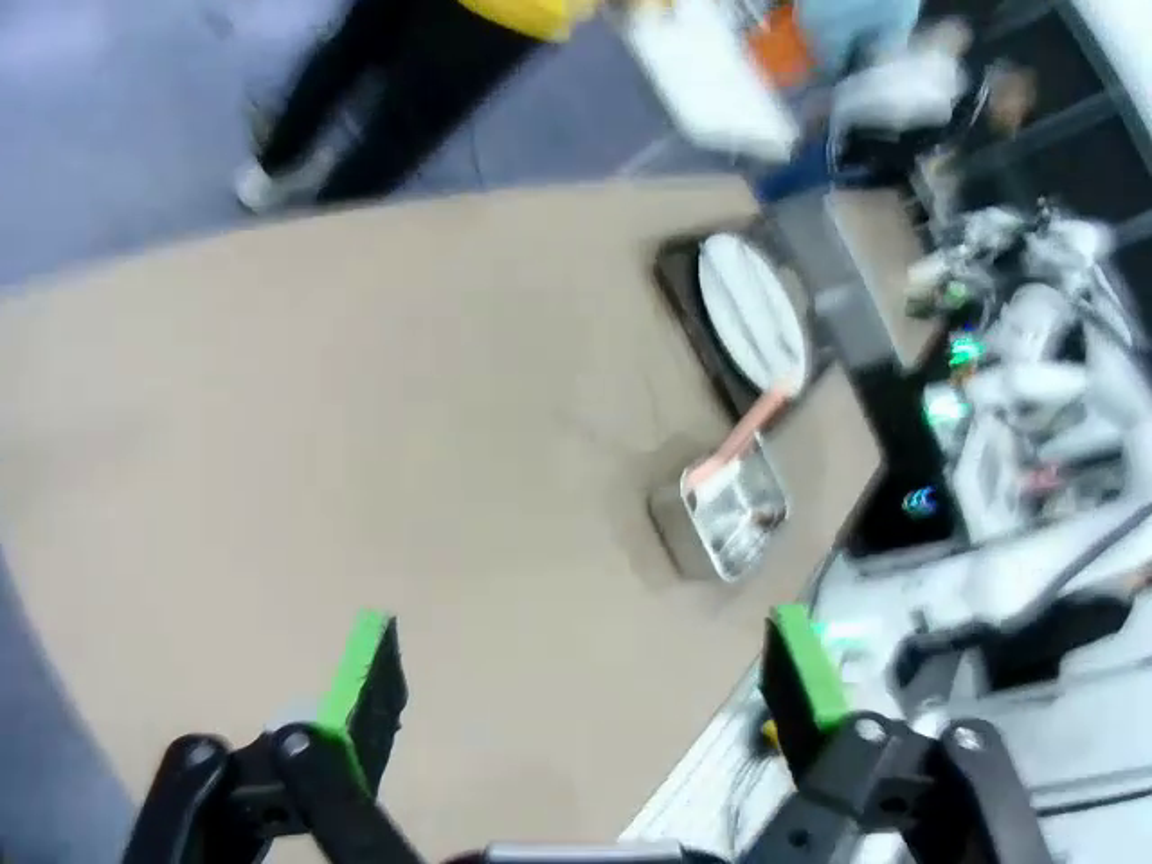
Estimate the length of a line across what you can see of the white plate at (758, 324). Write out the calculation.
Physical size ≈ 24.6 cm
Edge pixels: (713, 235), (788, 385)
Size in pixels = sqrt((788 - 713)^2 + (385 - 235)^2) = 168 px
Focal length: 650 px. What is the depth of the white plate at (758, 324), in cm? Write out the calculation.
Depth = focal length * physical size / size in pixels = 650 * 24.6 / 168 = 95.2 cm
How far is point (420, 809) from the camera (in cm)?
41.0
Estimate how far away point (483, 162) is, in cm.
199.0
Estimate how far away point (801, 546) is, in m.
0.842
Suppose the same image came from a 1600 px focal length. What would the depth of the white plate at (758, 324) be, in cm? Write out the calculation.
Depth = focal length * physical size / size in pixels = 1600 * 24.6 / 168 = 234.3 cm
